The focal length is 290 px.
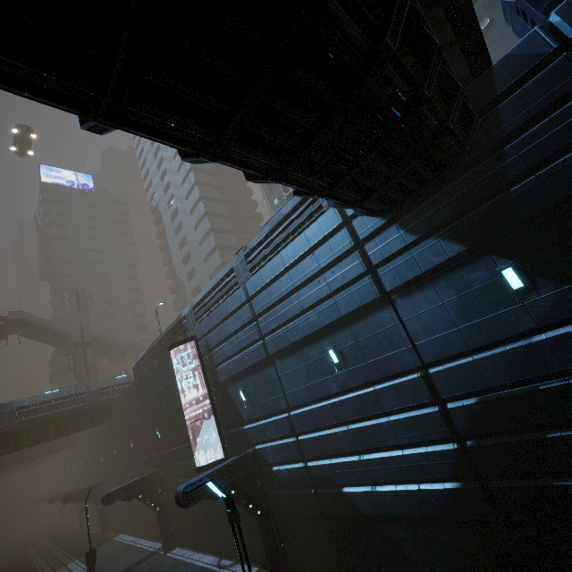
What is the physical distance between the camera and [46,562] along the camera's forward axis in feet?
92.1

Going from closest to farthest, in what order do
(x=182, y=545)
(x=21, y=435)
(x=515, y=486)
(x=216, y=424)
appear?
(x=515, y=486)
(x=216, y=424)
(x=182, y=545)
(x=21, y=435)

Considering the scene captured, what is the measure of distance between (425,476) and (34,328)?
4833 cm

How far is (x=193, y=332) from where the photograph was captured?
55.7 feet

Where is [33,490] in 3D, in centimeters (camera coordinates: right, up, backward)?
(-5465, -4420, -6191)

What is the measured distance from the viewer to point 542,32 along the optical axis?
6137 millimetres

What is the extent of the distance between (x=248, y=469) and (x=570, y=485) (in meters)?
10.7

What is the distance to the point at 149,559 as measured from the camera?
18.9 m

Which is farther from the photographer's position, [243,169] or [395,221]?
[395,221]

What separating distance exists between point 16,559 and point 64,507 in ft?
56.8

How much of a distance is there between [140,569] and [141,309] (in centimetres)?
5036

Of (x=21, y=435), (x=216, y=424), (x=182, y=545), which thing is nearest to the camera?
(x=216, y=424)

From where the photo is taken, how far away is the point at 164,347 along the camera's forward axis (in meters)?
20.6

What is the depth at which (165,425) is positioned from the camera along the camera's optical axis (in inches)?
804

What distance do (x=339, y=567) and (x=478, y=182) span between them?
13.3m

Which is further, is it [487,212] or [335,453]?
[335,453]

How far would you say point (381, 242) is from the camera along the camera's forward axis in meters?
8.73

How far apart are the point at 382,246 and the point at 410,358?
3432 mm

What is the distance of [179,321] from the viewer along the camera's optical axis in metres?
19.0

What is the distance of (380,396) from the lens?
8828mm

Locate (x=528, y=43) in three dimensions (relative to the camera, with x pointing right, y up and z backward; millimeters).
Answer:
(5339, 5339, -6293)

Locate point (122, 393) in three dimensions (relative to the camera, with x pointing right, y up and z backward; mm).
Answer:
(-15060, -9944, -26406)

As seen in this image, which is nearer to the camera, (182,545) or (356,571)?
(356,571)
